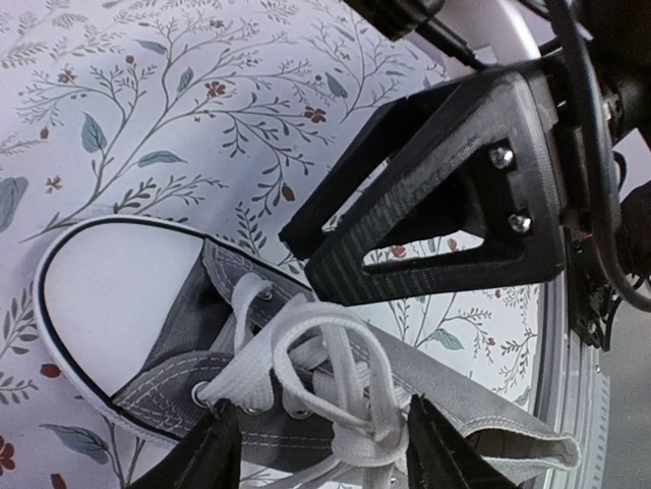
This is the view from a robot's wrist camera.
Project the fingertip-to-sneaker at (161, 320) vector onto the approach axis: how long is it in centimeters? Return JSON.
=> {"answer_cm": 1.9}
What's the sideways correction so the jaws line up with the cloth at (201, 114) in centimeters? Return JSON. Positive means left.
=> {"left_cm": 7.7}
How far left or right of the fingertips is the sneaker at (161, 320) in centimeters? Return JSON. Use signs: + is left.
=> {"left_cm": 5.3}
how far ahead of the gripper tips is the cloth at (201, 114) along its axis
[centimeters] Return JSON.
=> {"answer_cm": 15.3}
